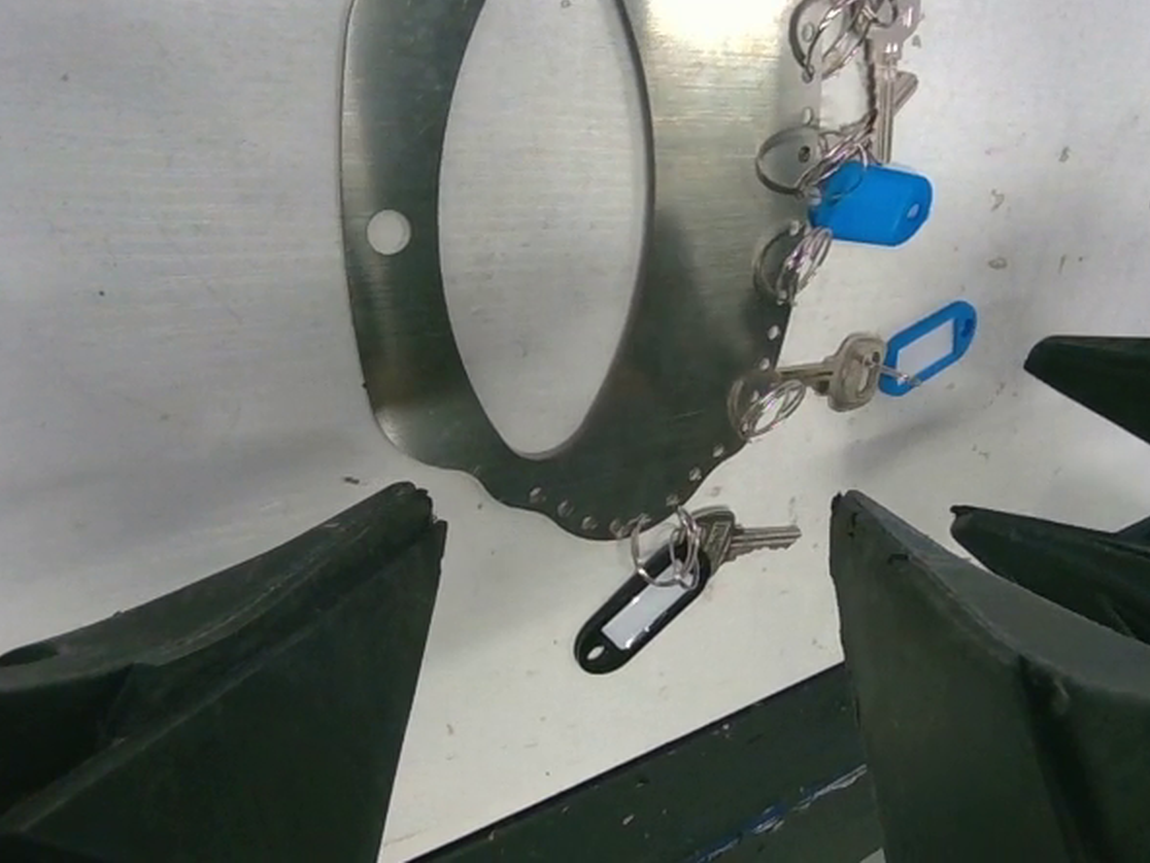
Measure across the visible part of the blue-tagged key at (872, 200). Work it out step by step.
Physical size ≈ 2.2 cm
Opposite edges: (865, 244), (879, 166)
Size in the image = √((879 − 865)² + (244 − 166)²) = 79 px
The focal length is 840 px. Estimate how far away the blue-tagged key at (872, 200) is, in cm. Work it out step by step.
Depth = focal length × physical size ÷ size in the image = 840 × 2.2 ÷ 79 = 23.4 cm
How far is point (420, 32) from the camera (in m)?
0.16
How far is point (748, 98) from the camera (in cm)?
20.4
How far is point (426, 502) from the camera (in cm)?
14.0
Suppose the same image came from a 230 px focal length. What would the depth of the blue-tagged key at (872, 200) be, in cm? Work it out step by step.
Depth = focal length × physical size ÷ size in the image = 230 × 2.2 ÷ 79 = 6.4 cm
